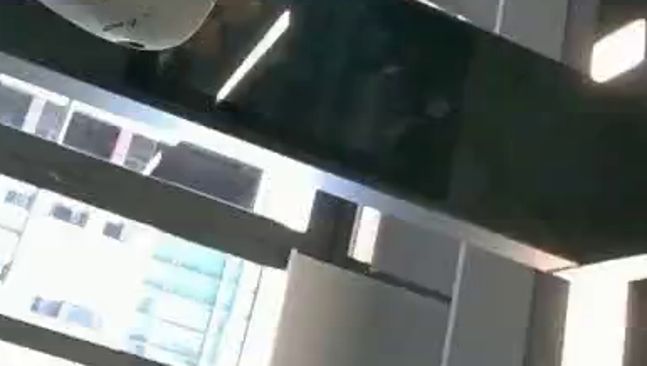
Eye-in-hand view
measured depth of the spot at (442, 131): 51.4 cm.
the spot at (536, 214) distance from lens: 53.3 cm.
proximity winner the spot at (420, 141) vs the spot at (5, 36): The spot at (5, 36).
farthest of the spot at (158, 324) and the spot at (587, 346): The spot at (158, 324).
